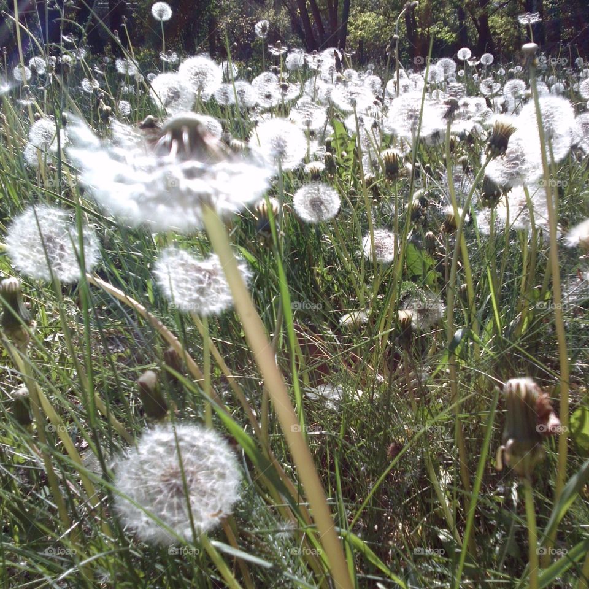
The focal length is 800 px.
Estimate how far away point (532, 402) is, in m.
0.21
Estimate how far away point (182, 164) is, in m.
0.19
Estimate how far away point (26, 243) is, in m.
0.30
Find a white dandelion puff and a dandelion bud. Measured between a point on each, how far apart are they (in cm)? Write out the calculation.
White dandelion puff: at (165, 173), depth ≈ 19.5 cm
Dandelion bud: at (521, 426), depth ≈ 21.5 cm
Difference in the image plane ≈ 11.2 cm
Depth difference = 21.5 - 19.5 = 2.0 cm
Distance = √(difference in the image plane² + depth difference²) = √(11.2² + 2.0²) = 11.4 cm
